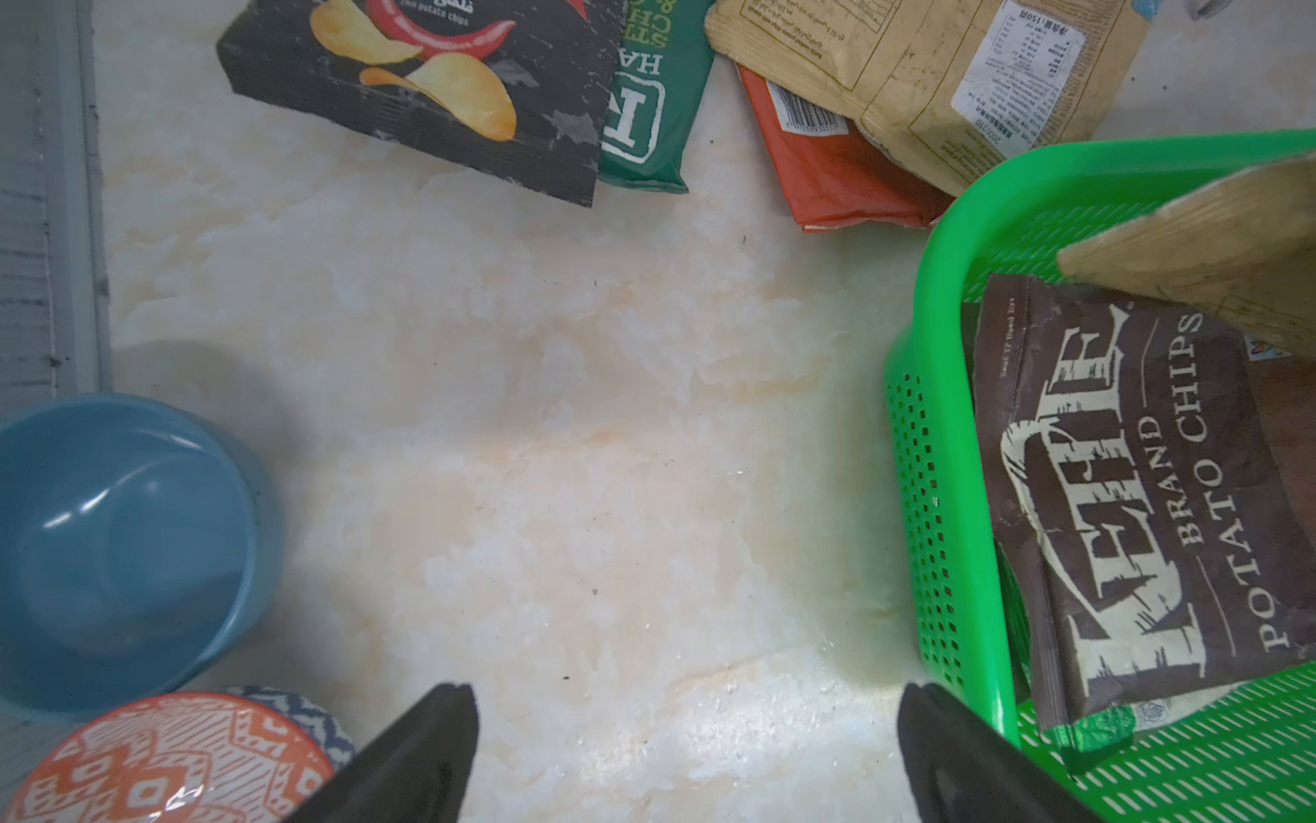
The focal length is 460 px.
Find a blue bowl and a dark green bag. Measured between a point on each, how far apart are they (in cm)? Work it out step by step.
Blue bowl: pixel (139, 501), depth: about 20.5 cm
Dark green bag: pixel (665, 55), depth: about 24.7 cm
Difference across the image: about 32.0 cm
Depth difference = 24.7 - 20.5 = 4.2 cm
Distance = sqrt(difference across the image^2 + depth difference^2) = sqrt(32.0^2 + 4.2^2) = 32.3 cm
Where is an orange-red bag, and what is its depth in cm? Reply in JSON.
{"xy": [843, 184], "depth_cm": 24.3}
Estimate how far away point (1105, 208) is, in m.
0.188
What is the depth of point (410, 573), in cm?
22.2
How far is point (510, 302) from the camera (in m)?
0.237
